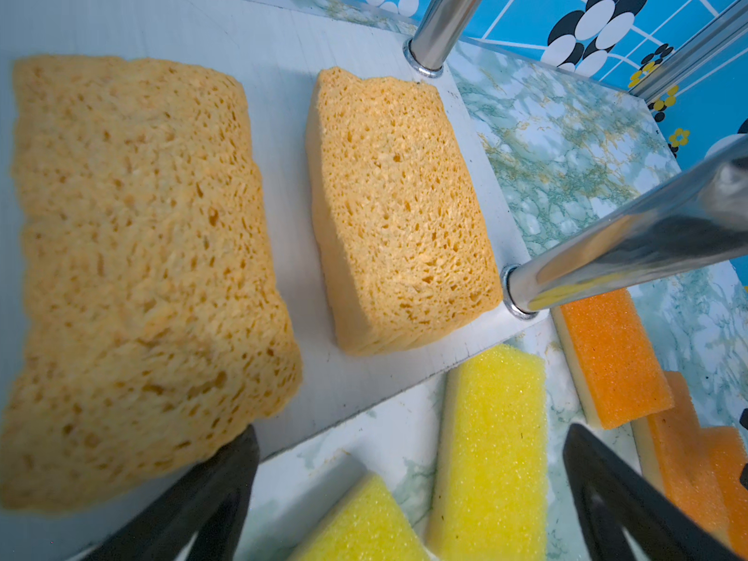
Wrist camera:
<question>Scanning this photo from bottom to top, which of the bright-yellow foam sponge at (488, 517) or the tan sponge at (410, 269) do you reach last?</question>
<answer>the tan sponge</answer>
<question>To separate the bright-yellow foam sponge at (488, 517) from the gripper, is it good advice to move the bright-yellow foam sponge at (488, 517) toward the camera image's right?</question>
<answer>yes</answer>
